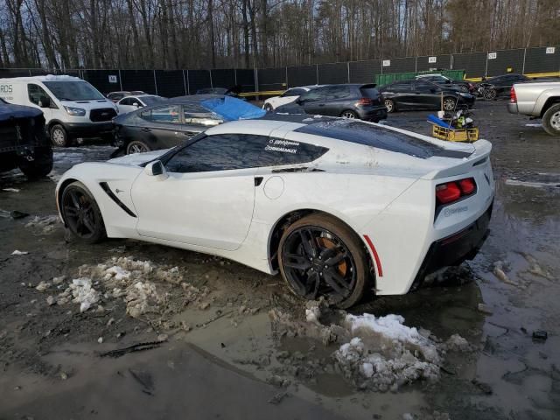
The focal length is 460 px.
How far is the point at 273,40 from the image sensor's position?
2047 inches

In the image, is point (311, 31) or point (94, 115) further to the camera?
point (311, 31)

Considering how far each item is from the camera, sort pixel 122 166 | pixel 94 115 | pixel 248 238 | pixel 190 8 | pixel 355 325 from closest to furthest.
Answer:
pixel 355 325, pixel 248 238, pixel 122 166, pixel 94 115, pixel 190 8

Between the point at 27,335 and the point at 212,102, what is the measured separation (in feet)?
20.0

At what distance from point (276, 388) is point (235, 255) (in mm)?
1422

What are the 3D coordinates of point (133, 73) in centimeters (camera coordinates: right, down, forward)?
(-952, -890, 2981)

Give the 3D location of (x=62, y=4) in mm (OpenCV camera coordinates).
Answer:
(-17848, -16842, 37656)

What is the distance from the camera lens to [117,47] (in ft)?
140

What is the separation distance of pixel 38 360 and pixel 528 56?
35.4 meters

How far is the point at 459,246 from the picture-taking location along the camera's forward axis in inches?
128

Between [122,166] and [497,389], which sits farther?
[122,166]

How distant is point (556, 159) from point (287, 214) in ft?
24.7

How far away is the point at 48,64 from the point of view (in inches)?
1534

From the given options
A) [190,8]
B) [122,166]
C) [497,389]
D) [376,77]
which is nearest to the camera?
[497,389]

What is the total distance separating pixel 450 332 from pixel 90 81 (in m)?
28.4

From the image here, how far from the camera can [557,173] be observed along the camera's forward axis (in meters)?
7.73

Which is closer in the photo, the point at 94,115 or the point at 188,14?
the point at 94,115

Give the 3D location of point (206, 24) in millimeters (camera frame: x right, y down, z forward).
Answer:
(-7590, -19087, 47094)

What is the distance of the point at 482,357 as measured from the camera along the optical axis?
288 cm

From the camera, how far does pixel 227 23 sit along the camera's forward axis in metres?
49.4

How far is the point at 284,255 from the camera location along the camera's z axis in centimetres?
362

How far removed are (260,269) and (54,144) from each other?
36.4 ft

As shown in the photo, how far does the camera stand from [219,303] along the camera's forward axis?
370 centimetres
